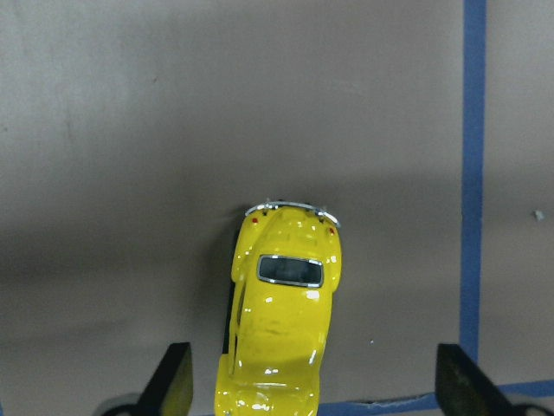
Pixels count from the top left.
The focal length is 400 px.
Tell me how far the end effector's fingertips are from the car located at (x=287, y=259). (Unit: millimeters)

Approximately 40 mm.

